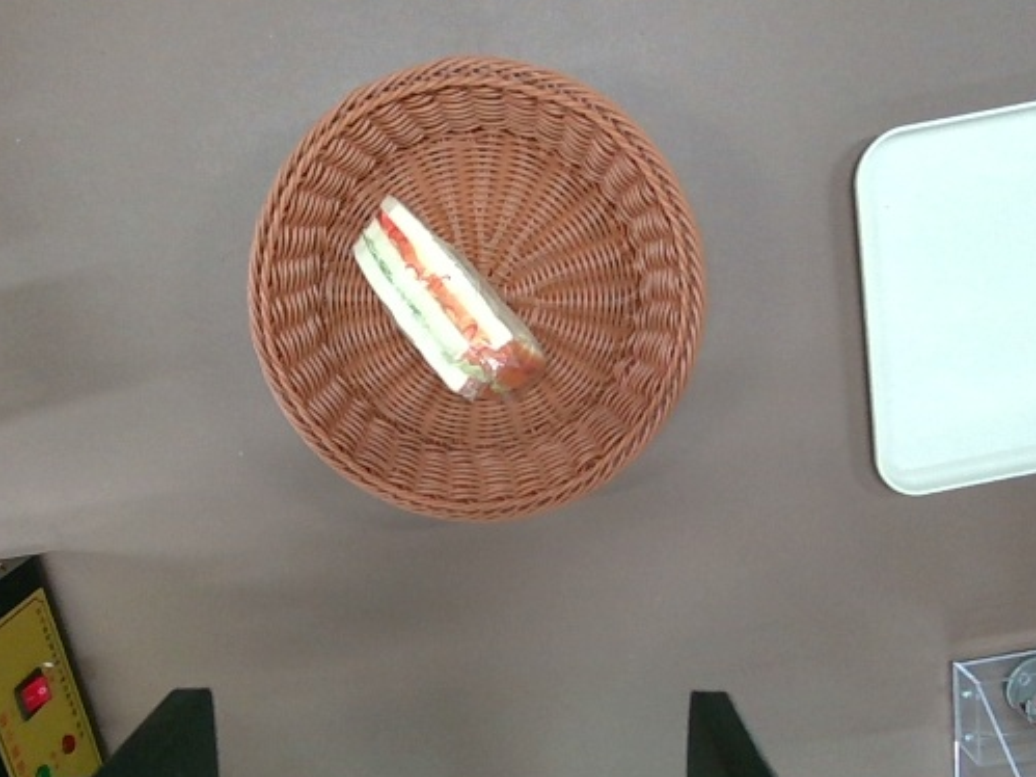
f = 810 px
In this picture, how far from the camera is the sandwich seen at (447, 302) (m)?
0.471 metres
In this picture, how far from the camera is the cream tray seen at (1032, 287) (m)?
0.576 metres
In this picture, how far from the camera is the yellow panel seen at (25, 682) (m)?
0.563 metres
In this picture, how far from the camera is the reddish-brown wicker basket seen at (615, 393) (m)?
0.565 metres
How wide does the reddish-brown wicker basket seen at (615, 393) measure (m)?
0.290 metres
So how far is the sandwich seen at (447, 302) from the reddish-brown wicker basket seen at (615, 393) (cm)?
15.2 centimetres
